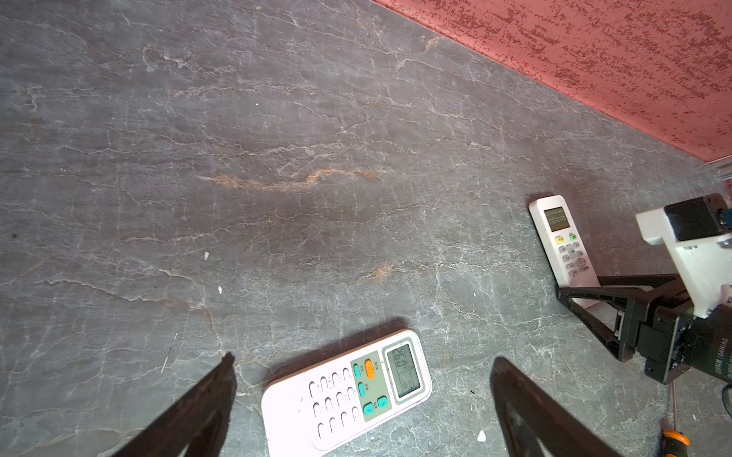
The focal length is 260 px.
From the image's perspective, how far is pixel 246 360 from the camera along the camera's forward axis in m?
0.20

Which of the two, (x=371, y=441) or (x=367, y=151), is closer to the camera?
(x=371, y=441)

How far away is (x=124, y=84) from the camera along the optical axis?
23.2 centimetres

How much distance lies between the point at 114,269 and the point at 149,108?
0.449 ft

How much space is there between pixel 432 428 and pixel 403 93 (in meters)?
0.34

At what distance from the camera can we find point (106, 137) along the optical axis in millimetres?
216

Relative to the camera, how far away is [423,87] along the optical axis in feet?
1.14

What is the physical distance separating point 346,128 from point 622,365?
430 mm

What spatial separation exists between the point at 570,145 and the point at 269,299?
48.5cm

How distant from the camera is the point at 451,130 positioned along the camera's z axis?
1.116 feet

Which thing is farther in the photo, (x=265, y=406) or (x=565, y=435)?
(x=265, y=406)

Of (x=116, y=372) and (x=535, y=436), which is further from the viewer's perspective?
(x=116, y=372)

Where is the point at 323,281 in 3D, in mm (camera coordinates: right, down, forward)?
(-36, 47, 237)

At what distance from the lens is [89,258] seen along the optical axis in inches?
7.51

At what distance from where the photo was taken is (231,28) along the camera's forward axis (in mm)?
282

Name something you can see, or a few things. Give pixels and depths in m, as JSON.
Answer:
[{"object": "grey stone-patterned tabletop", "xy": [277, 158], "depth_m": 0.256}]

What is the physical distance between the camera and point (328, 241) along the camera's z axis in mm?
249

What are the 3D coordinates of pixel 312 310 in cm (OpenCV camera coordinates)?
(-4.4, 6.9, 22.7)
